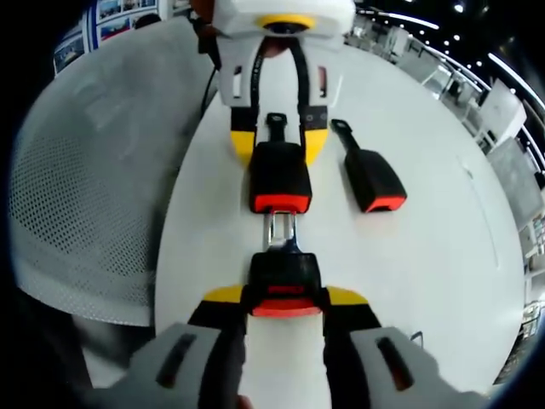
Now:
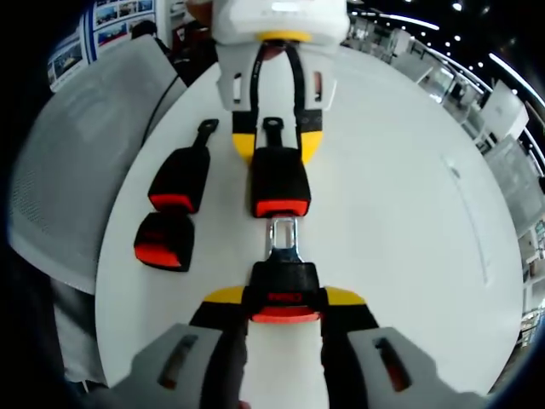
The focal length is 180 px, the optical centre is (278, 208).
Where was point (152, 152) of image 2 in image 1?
[212, 143]
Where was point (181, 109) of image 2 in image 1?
hidden
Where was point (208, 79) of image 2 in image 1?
hidden
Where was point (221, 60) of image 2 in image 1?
moved
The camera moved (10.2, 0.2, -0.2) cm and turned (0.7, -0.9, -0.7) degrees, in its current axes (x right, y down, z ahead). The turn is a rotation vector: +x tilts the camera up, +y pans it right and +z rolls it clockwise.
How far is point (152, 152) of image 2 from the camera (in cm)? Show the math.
Match in image 1: (212, 143)
Lens distortion: too large to triangulate
Depth ≈ 20.1 cm
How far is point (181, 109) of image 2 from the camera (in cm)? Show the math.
Match in image 1: hidden, so can't triangulate
Depth ≈ 25.8 cm
